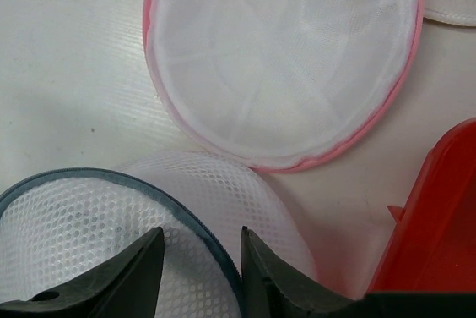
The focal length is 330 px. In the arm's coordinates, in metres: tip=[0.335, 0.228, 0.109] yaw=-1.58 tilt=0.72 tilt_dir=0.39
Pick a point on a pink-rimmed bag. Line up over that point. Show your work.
Pink-rimmed bag: at (281, 69)
Spot straight below the gripper: (200, 235)
Gap right in the picture ≈ 0.020 m
Gap up in the picture ≈ 0.082 m
Picture right, in the arm's axes = (cos(yaw), sin(yaw)) = (cos(-1.58), sin(-1.58)) = (-0.009, -1.000)
Picture up, in the arm's axes = (-sin(yaw), cos(yaw)) = (1.000, -0.009)
Move = gap right · picture right + gap up · picture up = 0.020 · (-0.009, -1.000) + 0.082 · (1.000, -0.009) = (0.082, -0.021) m
New position = tip + move = (0.335, 0.228) + (0.082, -0.021) = (0.417, 0.207) m
Distance to move = √(0.082² + (-0.021)²) = 0.085 m
Lined up before the move (within 0.02 m)? 0.085 ≥ 0.02, so no
